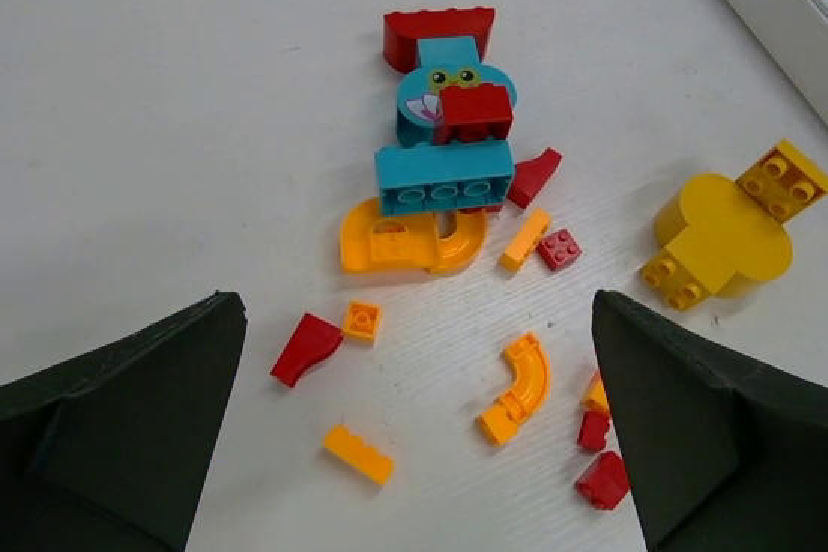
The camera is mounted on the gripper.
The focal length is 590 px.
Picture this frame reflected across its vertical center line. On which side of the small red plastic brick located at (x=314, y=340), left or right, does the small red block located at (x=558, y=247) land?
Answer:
left
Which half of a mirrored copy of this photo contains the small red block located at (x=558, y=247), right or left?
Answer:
left
